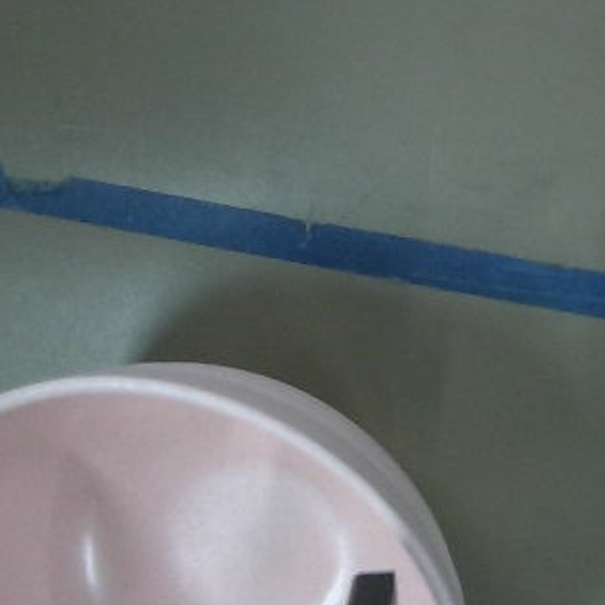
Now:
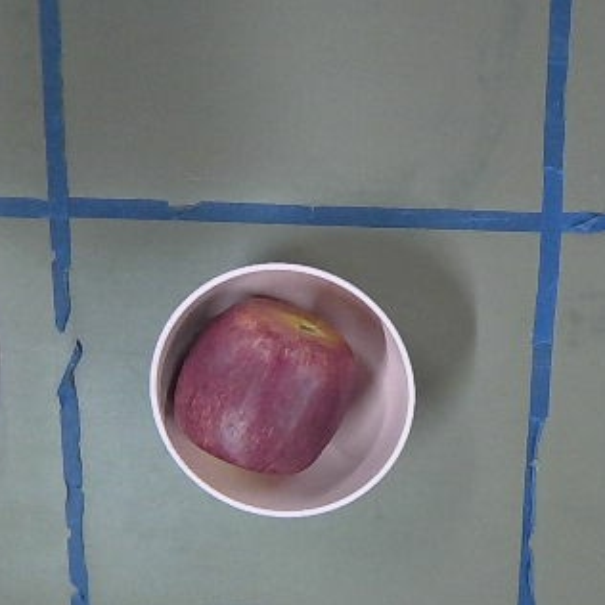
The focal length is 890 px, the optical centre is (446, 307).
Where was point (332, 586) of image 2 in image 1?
out of view
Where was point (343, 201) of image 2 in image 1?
[378, 223]
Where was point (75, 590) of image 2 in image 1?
out of view
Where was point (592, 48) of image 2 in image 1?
out of view
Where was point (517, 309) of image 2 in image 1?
out of view
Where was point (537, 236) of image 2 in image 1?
out of view
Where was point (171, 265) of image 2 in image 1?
out of view
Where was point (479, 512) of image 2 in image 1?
out of view
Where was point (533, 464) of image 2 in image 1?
out of view
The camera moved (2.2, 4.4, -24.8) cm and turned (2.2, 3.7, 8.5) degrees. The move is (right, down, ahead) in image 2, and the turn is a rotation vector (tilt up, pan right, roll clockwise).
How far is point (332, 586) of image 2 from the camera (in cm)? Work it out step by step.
In image 1: out of view, so can't triangulate
Depth by eye ≈ 48.1 cm
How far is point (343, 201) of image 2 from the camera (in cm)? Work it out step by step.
In image 1: (378, 223)
Lens distortion: small
Without the rotation = (378, 223) rotated by (-2.2, -3.7, -8.5) degrees = (311, 272)
Disparity in y = 272 - 201 = 71 px
Pixels from centre = 272 - 307 = -35 px
Depth = (focal length × move down - pixels from centre × move ahead) / disparity = (890 × 4.4 - (-35) × (-24.8)) / 71 = (3916 - 868) / 71 = 3048 / 71 = 42.9 cm
